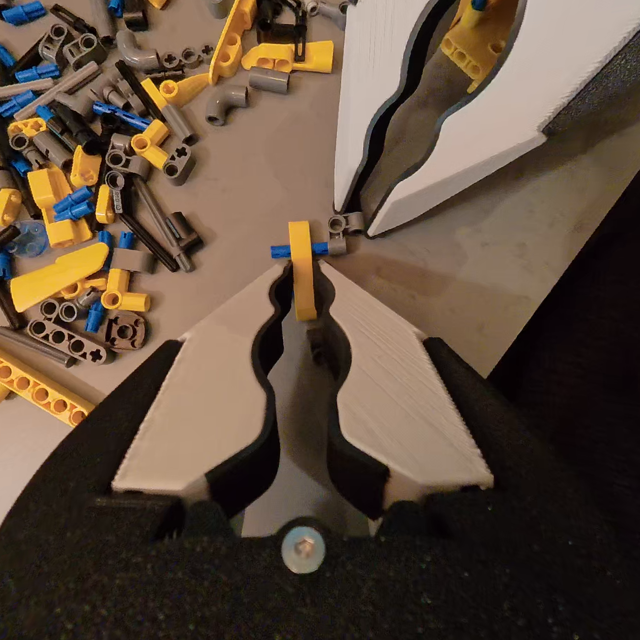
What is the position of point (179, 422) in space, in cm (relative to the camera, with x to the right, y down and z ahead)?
(-2.7, 2.0, 7.4)

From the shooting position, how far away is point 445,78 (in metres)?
0.166

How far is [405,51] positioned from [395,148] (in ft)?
0.188

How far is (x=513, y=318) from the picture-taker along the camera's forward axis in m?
0.160

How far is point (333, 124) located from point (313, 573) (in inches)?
6.29

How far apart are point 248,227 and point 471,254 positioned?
9.3 centimetres

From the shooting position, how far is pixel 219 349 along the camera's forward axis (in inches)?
3.62

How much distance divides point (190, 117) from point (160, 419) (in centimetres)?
13.5

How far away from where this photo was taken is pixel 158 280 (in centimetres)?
15.2

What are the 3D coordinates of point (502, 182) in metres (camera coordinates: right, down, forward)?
(0.077, -0.059, 0.164)

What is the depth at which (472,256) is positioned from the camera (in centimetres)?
16.1

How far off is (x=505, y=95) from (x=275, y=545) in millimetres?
115

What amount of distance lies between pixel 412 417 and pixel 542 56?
92 millimetres

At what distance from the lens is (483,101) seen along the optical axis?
10.3 cm

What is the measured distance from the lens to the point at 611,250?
23.1 centimetres

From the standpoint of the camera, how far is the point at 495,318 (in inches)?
6.27

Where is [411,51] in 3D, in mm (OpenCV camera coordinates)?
(25, -74, 105)

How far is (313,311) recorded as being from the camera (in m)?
0.149
